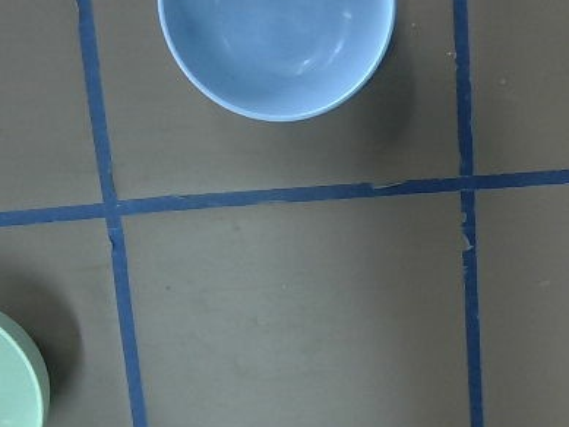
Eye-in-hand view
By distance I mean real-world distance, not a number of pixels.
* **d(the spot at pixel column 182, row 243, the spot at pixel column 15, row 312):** 12.7 cm.
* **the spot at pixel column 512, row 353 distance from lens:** 46.8 cm.
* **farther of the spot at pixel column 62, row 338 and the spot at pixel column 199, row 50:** The spot at pixel column 62, row 338.
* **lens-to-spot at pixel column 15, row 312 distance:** 48.2 cm.
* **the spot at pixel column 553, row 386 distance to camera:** 47.0 cm.
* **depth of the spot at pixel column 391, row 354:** 47.2 cm.
